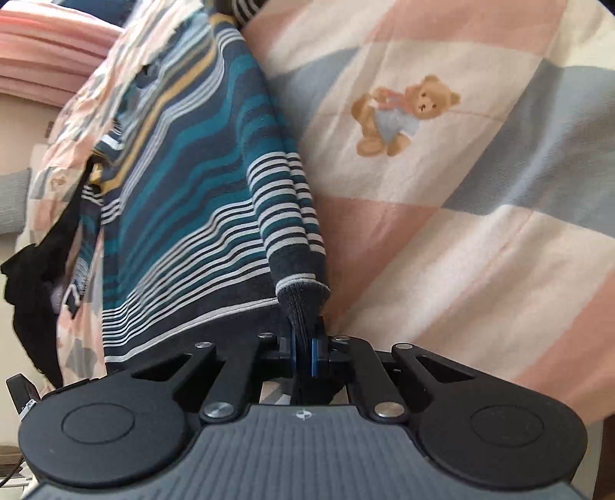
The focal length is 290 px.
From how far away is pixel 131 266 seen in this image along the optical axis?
350 mm

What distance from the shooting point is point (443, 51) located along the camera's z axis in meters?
0.14

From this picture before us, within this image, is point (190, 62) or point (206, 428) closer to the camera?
point (206, 428)

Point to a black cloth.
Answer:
(34, 269)

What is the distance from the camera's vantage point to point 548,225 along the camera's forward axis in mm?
118

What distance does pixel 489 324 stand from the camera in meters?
0.14

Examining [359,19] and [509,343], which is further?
[359,19]

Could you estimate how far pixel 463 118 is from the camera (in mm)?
142

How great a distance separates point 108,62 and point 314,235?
1.28m

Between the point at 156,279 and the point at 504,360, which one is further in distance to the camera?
the point at 156,279

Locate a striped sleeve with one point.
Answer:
(291, 215)

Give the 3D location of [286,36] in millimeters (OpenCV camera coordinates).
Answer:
(-22, -232, 226)

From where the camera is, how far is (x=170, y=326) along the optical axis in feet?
0.89

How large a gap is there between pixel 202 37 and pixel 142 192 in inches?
9.89

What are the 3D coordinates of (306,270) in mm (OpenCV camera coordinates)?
(-1, 3, 126)

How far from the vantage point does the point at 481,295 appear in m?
0.14

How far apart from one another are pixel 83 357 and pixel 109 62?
108.3 cm

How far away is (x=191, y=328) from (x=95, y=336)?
0.46 meters

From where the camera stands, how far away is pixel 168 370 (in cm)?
7.6
